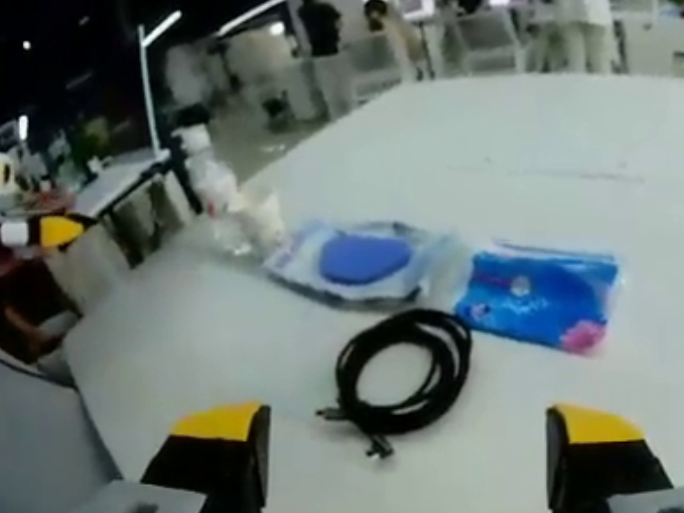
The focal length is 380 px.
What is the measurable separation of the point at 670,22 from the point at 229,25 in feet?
14.946

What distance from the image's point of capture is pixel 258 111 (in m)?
4.144

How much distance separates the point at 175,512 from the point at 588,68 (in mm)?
2963

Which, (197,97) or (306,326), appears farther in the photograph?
(197,97)

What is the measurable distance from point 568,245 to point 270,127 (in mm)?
4178

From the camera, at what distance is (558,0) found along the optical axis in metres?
1.830

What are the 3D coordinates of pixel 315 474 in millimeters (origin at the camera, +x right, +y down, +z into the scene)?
(-23, 153, 234)

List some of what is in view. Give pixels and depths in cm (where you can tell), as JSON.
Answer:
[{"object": "coiled black cable", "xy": [402, 370]}, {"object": "smaller blue packet", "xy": [538, 292], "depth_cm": 28.2}]

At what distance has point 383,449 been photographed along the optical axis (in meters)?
0.223

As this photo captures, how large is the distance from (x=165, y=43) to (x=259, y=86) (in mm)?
1385

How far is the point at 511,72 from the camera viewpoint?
2269 millimetres

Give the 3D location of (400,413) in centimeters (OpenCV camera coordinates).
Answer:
(3.8, 10.9, 24.3)

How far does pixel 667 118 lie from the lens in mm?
450

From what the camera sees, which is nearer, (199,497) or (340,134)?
(199,497)

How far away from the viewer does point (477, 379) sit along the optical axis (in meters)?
0.252

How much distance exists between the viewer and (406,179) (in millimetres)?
549

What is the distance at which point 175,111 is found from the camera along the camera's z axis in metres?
4.078

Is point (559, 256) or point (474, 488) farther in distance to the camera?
point (559, 256)
